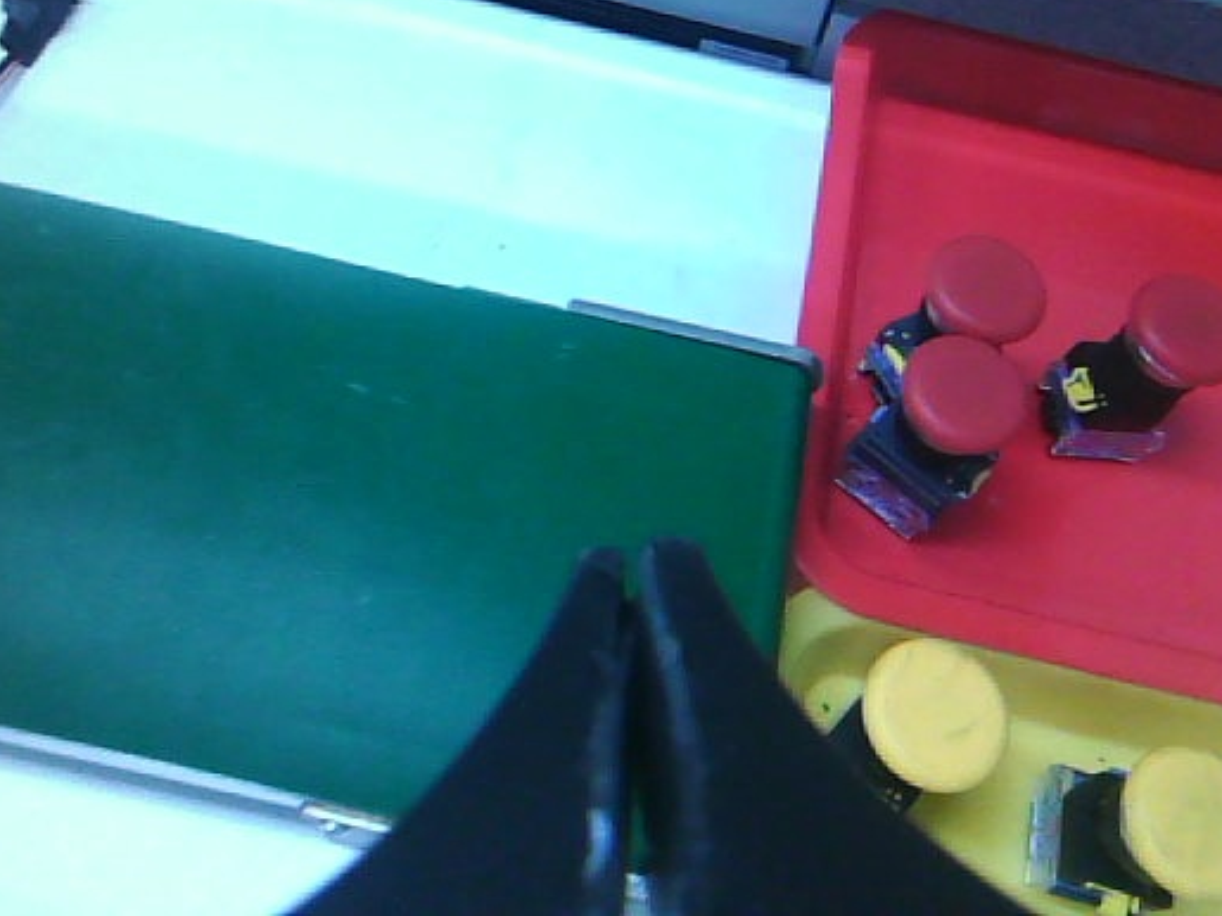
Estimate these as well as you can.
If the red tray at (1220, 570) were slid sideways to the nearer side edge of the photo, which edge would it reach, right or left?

Right.

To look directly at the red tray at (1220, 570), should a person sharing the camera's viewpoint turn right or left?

Right.

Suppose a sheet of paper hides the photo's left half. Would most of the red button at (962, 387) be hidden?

No.

